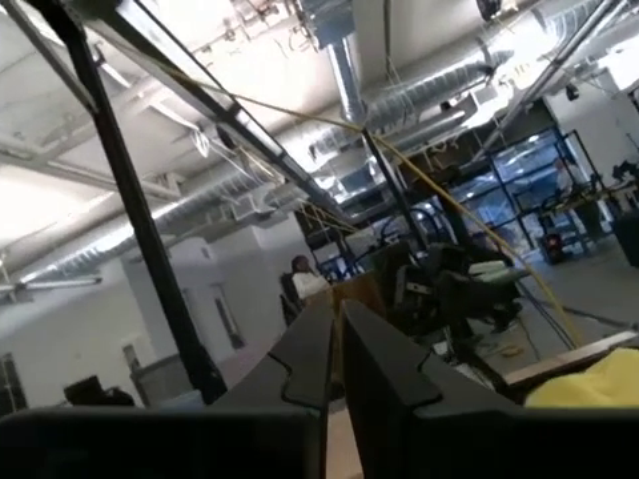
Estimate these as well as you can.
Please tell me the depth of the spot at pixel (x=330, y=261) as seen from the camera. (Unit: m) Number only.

5.10

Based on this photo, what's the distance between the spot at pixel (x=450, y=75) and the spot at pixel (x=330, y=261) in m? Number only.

2.34

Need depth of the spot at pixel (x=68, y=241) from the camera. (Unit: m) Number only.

4.56

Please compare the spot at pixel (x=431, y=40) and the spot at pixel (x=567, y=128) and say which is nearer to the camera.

spot at pixel (x=431, y=40)

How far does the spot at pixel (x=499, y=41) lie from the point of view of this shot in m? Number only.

4.08

